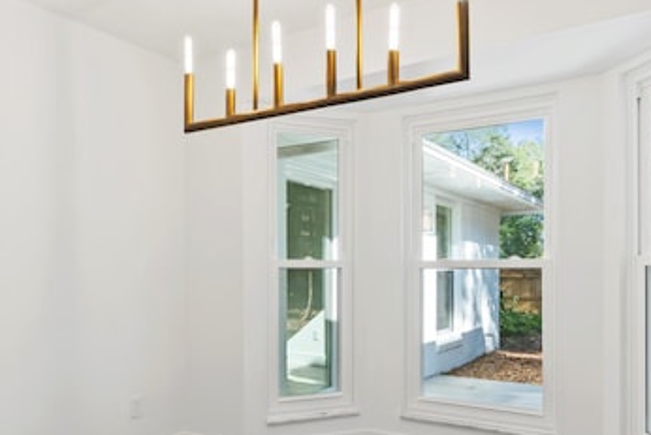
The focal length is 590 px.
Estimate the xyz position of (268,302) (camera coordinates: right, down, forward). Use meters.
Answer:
(-0.36, 0.54, 3.65)

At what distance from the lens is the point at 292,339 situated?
3771mm

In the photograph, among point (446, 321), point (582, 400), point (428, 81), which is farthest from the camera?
point (446, 321)

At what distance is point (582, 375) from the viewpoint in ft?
10.3

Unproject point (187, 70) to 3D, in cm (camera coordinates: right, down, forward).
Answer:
(-52, -54, 228)

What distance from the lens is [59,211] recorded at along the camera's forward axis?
315 centimetres

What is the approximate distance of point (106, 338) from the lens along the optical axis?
3.32 metres

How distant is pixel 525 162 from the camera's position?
349cm

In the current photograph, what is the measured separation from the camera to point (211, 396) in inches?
144

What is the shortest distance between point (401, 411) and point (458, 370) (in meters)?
0.45

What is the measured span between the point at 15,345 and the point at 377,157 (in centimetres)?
236

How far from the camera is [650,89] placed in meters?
2.97

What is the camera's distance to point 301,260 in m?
3.81

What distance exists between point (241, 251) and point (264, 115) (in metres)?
1.60

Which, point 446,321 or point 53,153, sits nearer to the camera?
point 53,153

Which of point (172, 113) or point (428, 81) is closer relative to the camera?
point (428, 81)

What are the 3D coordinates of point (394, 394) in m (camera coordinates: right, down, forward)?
(0.44, 1.15, 3.73)

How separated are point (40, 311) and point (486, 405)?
2567 mm

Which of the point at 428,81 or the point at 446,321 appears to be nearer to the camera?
the point at 428,81

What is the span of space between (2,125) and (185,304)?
58.7 inches

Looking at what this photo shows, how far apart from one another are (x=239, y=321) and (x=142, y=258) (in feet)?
2.29

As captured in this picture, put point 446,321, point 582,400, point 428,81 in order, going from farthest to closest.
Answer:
point 446,321
point 582,400
point 428,81

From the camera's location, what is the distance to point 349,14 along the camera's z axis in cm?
319
